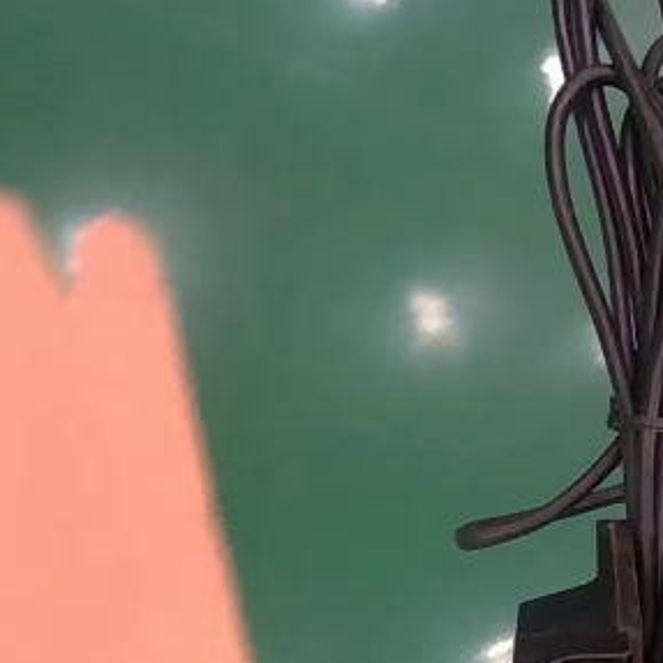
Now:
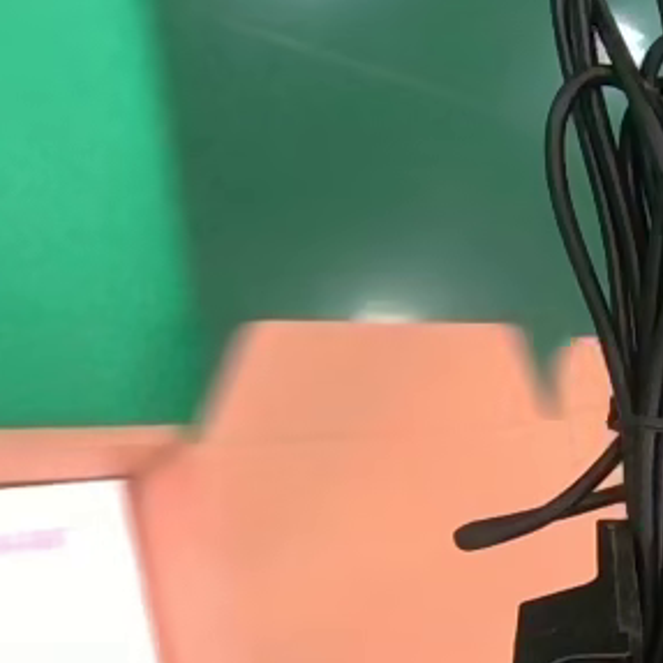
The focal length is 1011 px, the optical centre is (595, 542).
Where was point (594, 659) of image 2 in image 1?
on the gripper
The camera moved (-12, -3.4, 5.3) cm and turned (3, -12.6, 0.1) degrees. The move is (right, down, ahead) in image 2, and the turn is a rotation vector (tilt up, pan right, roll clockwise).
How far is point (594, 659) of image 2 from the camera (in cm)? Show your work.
In image 1: it moves with the camera, so can't triangulate
Depth by eye ≈ 12.1 cm
